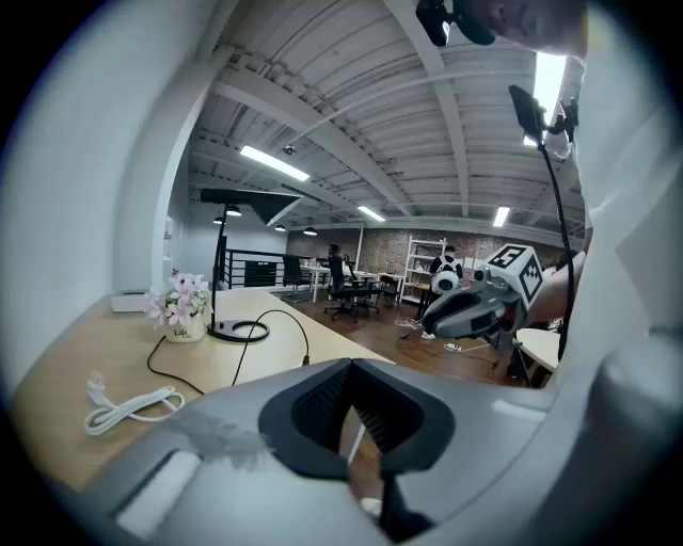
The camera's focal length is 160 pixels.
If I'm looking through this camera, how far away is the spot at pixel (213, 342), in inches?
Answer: 15.1
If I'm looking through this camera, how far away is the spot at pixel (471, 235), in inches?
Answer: 134.5
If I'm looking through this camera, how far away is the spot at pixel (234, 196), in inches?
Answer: 15.4
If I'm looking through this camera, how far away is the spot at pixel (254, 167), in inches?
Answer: 109.9
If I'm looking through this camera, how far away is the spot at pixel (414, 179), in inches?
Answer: 110.1
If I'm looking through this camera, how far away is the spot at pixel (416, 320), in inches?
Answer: 113.4
